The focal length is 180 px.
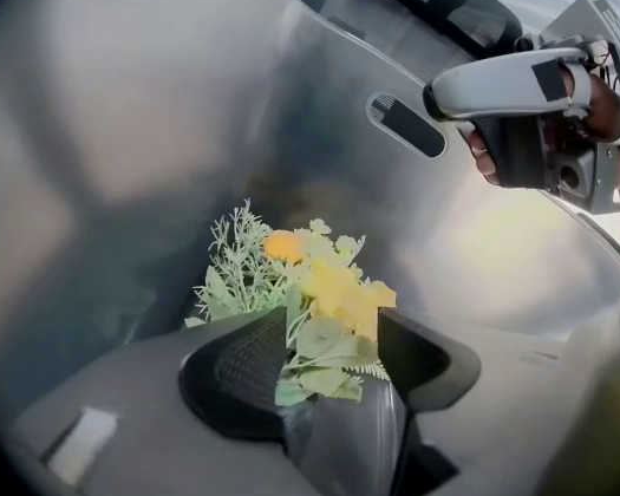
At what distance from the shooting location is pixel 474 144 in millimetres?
80

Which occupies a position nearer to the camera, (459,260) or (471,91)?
(471,91)

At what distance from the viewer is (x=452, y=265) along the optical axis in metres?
0.301

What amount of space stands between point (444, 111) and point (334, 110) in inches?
9.03

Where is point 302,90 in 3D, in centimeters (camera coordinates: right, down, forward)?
(-1.7, -23.9, 21.1)

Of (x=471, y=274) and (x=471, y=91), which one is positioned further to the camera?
(x=471, y=274)

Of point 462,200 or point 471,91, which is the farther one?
point 462,200

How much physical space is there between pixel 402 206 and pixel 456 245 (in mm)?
149

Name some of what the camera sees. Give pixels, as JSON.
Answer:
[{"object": "flowers", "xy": [306, 281]}, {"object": "basket wall", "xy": [188, 104]}]

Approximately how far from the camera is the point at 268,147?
0.264 metres

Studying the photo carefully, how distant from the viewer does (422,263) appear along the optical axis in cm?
31.5

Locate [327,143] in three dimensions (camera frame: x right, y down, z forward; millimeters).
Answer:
(26, -169, 257)

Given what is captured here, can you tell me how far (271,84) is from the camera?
20.2 centimetres

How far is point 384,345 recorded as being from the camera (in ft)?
0.275

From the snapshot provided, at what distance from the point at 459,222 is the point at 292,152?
0.350 metres

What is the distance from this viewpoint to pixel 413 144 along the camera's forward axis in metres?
0.250

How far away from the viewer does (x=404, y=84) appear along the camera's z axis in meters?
0.207

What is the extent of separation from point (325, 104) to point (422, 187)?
223mm
